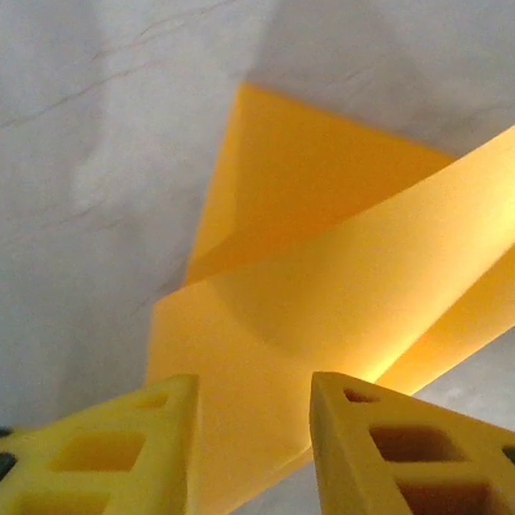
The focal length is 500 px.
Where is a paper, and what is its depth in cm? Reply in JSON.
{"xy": [369, 256], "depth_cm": 9.9}
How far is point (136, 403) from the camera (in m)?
0.08
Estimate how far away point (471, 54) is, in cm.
9.2
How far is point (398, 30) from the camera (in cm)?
9.6
